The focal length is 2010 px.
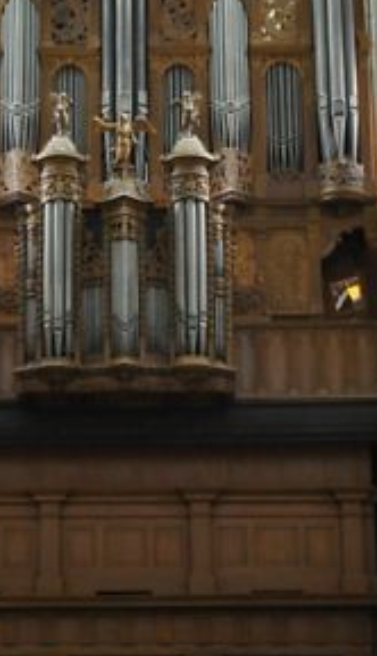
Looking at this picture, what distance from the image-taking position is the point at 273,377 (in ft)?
77.8

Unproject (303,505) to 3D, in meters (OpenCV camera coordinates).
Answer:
(1.35, 2.09, 24.09)

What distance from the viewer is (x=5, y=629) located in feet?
76.8

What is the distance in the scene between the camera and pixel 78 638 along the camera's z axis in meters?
23.4

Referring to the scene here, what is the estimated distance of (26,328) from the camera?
23.2m

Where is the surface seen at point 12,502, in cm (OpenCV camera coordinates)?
(-209, 207, 2399)

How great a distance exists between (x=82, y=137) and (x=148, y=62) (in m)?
1.32

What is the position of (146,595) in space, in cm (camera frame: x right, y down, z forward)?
(-49, 308, 2346)

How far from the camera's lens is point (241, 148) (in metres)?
25.9

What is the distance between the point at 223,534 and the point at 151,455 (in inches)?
50.3

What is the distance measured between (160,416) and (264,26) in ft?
19.9

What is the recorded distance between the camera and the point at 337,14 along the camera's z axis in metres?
26.2

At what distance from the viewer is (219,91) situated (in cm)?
2608

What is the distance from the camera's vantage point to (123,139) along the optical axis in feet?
80.6

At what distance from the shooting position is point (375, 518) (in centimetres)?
2486

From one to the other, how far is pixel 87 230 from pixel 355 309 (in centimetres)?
387

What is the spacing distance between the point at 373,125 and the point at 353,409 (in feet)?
14.5

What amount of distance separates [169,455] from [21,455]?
177cm
